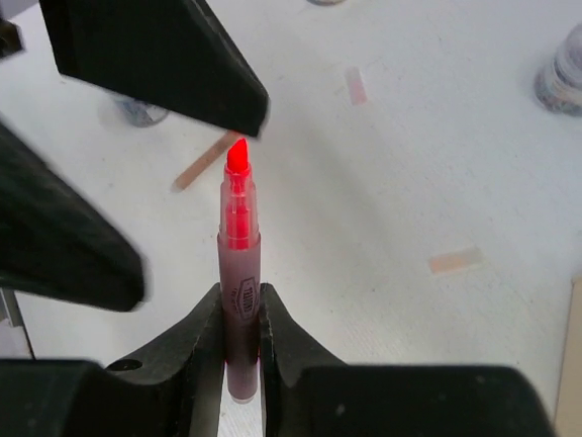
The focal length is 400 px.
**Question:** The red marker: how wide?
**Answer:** About 1.0 centimeters.

